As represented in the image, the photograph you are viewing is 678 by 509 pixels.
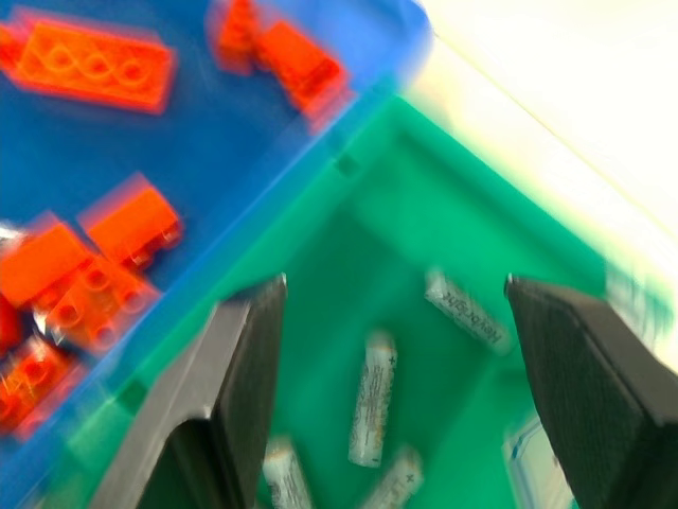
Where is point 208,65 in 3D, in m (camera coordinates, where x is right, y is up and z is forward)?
(-0.062, 0.093, 0.205)

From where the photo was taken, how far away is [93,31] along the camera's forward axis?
19.7 centimetres

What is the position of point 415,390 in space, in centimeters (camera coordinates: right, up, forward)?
(3.6, -6.0, 18.3)

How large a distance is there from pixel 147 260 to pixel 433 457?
0.145 m

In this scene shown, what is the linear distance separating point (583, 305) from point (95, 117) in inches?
7.96

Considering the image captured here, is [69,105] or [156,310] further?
[69,105]

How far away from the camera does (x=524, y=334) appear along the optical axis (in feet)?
0.309

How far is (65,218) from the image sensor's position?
0.566 feet

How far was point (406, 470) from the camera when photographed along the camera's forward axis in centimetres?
17.3

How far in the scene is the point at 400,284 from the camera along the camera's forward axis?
0.626 ft

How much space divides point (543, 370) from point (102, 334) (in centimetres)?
14.3

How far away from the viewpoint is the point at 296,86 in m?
0.199

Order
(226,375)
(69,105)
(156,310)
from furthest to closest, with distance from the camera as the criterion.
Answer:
1. (69,105)
2. (156,310)
3. (226,375)

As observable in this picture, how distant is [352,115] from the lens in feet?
0.477

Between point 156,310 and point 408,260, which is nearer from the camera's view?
point 156,310

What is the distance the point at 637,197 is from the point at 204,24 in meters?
0.256

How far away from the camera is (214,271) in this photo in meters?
0.127

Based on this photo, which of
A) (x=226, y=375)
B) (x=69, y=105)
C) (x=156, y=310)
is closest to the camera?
(x=226, y=375)

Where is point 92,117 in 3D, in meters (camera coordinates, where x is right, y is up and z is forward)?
(-0.109, 0.062, 0.187)

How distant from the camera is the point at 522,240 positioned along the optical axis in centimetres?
17.6

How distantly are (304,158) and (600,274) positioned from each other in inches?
4.39

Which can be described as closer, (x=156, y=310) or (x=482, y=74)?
(x=156, y=310)

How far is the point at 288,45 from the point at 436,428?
189mm
